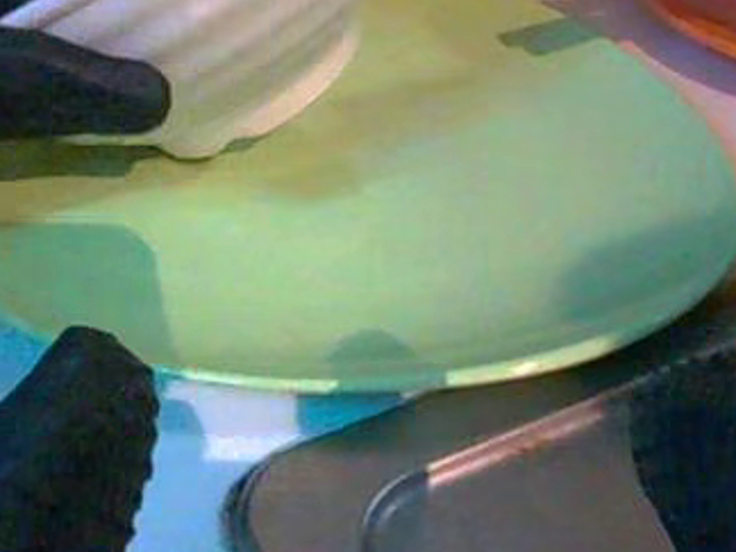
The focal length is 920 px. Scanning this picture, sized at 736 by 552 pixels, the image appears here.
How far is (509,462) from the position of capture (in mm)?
187

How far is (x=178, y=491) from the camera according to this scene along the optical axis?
7.55 inches

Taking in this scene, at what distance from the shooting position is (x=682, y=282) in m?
0.211

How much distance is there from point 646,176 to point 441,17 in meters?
0.121

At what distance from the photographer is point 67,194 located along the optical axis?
0.865 feet

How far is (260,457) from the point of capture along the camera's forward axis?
19.5cm

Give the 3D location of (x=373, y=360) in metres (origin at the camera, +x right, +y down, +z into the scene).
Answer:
(0.001, 0.019, 0.203)

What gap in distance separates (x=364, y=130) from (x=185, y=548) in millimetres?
152

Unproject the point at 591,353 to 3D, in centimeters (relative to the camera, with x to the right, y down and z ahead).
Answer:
(4.7, 1.6, 19.0)

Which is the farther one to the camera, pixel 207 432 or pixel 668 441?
pixel 207 432

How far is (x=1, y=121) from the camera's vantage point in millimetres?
201

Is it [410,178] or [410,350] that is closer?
[410,350]

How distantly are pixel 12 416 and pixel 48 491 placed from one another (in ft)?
0.035

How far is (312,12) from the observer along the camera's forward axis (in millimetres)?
224

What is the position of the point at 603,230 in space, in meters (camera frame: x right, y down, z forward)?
(0.061, -0.012, 0.238)

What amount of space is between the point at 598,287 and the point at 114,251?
0.127 meters

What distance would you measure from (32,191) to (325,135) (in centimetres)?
9.0

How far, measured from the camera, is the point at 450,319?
215 mm

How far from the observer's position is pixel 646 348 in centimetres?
21.0

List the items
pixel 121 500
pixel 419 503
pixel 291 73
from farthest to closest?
1. pixel 291 73
2. pixel 419 503
3. pixel 121 500

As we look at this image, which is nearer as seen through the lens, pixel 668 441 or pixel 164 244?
pixel 668 441

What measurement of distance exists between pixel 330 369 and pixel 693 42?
0.214 metres

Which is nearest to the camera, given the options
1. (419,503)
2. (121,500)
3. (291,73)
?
(121,500)
